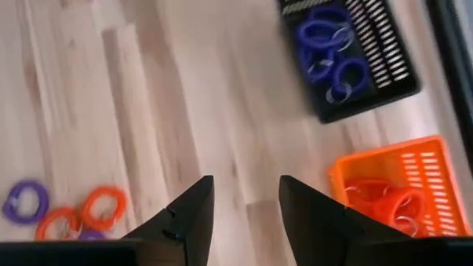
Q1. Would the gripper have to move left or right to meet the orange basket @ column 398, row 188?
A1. right

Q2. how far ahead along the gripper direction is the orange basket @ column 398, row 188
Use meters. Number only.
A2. 0.151

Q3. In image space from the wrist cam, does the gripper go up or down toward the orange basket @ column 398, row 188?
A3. down

